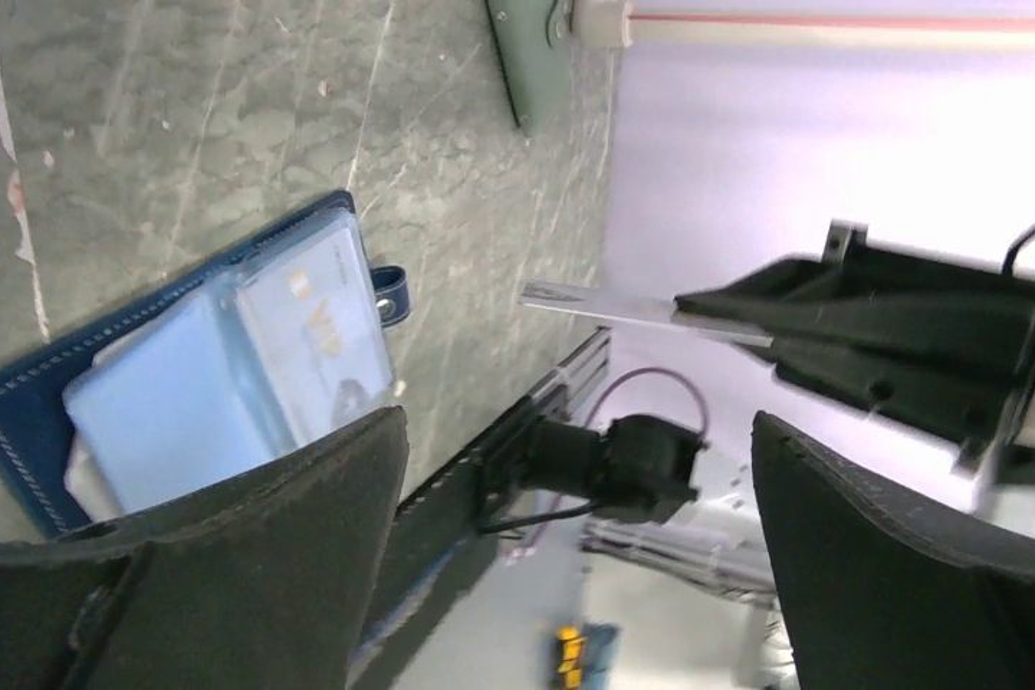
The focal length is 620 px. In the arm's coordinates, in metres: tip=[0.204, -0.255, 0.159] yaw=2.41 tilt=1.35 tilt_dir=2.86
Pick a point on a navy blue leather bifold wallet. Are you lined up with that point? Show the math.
Navy blue leather bifold wallet: pixel (33, 430)
Going straight down, the gripper lands at: (133, 354)
Gap right in the image ≈ -0.025 m
Gap up in the image ≈ -0.013 m
Image right, in the arm's axes = (cos(yaw), sin(yaw)) = (cos(2.41), sin(2.41)) = (-0.744, 0.668)
Image up, in the arm's axes = (-sin(yaw), cos(yaw)) = (-0.668, -0.744)
Move = gap right × image right + gap up × image up = -0.025 × (-0.744, 0.668) + (-0.013) × (-0.668, -0.744) = (0.027, -0.007) m
Goal = tip + move = (0.204, -0.255) + (0.027, -0.007) = (0.231, -0.262) m
Length of the move = √(0.027² + (-0.007)²) = 0.028 m
Lined up (within 0.02 m)? 0.028 ≥ 0.02, so no
